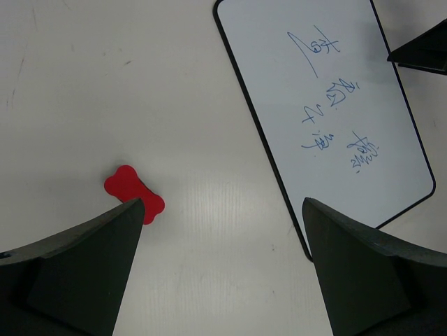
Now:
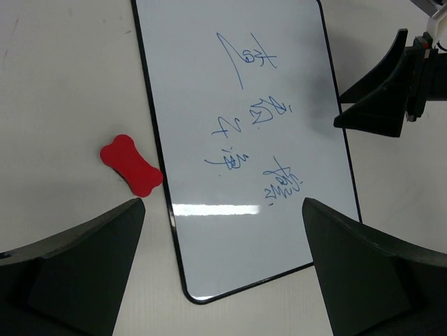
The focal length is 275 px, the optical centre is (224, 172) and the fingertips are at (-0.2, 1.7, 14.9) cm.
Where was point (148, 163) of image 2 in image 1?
[151, 190]
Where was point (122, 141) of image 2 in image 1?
[124, 172]
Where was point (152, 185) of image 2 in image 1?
[155, 212]
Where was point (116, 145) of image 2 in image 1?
[119, 175]
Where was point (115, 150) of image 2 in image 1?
[118, 181]
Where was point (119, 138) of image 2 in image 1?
[121, 169]
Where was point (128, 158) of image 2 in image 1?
[131, 187]
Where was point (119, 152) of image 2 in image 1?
[121, 182]
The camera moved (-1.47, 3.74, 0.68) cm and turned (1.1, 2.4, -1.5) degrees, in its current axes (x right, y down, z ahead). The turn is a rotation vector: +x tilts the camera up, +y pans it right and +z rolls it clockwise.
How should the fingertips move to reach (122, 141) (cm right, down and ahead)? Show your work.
Match in image 1: (124, 172)
Lens distortion: small
Corrected for the turn = (124, 172) rotated by (-1.1, -2.4, 1.5) degrees = (111, 175)
Parallax in y = 175 - 141 = 34 px
Pixels from centre = 175 - 172 = 3 px
Depth = (focal length · move down - pixels from centre · move ahead) / parallax = (275 · 3.74 - 3 · 0.68) / 34 = (1028.5 - 2.04) / 34 = 1026.46 / 34 = 30.2 cm
Right of the camera ≈ -11.4 cm
Down from the camera ≈ -3.4 cm
From the fingertips = (right, down, depth) - fingertips = (-11.4, -3.4, 30.2) - (-0.2, 1.7, 14.9) = (-11.2, -5.1, 15.3) cm
If I closed now, would that point be between the fingertips? no
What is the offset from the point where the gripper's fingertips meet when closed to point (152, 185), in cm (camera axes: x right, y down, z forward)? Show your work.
Match in image 1: (155, 212)
Lens distortion: small
Corrected for the turn = (155, 212) rotated by (-1.1, -2.4, 1.5) degrees = (141, 216)
Parallax in y = 216 - 185 = 31 px
Pixels from centre = 216 - 172 = 44 px
Depth = (focal length · move down - pixels from centre · move ahead) / parallax = (275 · 3.74 - 44 · 0.68) / 31 = (1028.5 - 29.92) / 31 = 998.58 / 31 = 32.2 cm
Right of the camera = (x - centre x) · depth / focal length = (152 - 224) · 32.2 / 275 = -8.4 cm
Down from the camera = (y - centre y) · depth / focal length = (185 - 172) · 32.2 / 275 = 1.5 cm
From the fingertips = (right, down, depth) - fingertips = (-8.4, 1.5, 32.2) - (-0.2, 1.7, 14.9) = (-8.2, -0.2, 17.3) cm
If I closed now, would that point be between the fingertips? no
